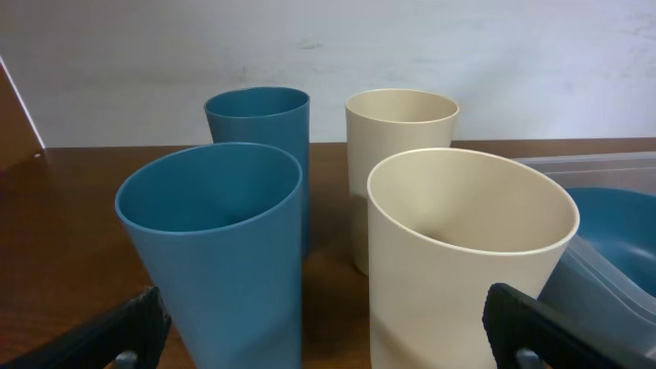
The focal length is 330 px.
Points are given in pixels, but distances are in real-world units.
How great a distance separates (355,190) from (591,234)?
249 millimetres

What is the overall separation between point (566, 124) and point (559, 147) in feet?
0.177

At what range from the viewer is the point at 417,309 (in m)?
0.141

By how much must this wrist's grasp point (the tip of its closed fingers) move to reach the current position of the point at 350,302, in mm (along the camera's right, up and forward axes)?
(20, -74, 210)

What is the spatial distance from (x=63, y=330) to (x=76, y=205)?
0.763 ft

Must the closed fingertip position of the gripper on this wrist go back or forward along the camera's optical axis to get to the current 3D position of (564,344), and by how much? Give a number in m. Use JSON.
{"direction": "back", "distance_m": 0.031}

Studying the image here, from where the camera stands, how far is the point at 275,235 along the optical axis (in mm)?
146

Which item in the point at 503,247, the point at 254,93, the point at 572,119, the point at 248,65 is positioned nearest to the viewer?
the point at 503,247

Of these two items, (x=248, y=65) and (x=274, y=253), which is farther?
(x=248, y=65)

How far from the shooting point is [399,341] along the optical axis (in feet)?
0.535

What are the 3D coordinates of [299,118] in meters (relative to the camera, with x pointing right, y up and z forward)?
(-0.023, 0.053, 0.262)

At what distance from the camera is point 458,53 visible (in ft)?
1.795

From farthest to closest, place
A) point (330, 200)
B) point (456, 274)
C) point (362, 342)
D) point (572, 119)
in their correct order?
1. point (572, 119)
2. point (330, 200)
3. point (362, 342)
4. point (456, 274)

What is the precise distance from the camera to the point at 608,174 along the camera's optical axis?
33.0 cm

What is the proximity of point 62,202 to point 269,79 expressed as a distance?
0.360m

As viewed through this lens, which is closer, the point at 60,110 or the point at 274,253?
the point at 274,253

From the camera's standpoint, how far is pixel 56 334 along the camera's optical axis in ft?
0.918

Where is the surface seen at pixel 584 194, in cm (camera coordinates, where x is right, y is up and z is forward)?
(25.3, -0.9, 32.5)

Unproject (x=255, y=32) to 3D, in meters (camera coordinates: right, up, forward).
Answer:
(-0.118, 0.247, 0.535)

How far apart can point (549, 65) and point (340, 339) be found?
0.565 metres

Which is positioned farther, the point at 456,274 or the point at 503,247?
the point at 503,247

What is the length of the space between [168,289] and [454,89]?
561 mm

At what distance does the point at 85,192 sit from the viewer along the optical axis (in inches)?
19.29

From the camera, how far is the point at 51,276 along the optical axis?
34.0cm

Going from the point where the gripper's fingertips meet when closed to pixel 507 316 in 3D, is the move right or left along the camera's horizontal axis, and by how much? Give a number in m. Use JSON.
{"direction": "right", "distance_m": 0.046}

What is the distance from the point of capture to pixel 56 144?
25.19 inches

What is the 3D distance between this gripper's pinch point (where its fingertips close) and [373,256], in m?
0.068
